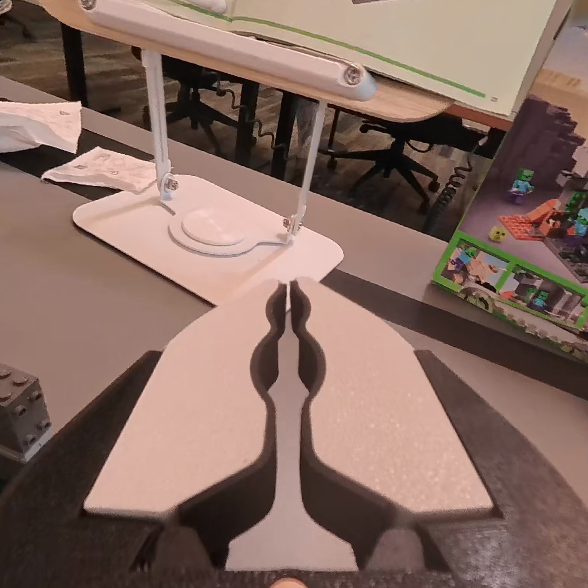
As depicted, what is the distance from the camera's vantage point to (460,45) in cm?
27.2

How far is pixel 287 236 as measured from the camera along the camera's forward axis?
1.398ft

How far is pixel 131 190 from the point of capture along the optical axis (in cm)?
44.0

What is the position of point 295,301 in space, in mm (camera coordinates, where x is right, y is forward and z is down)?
(0, 118, 2)

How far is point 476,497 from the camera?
65mm

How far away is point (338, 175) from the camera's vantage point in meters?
2.52

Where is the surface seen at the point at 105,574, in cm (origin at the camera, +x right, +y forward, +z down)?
(-2.5, 5.4, 3.7)

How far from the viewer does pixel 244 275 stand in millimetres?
370

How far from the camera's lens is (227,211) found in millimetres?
437

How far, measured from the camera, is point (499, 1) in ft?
0.88

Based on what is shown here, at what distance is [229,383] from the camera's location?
0.09 meters
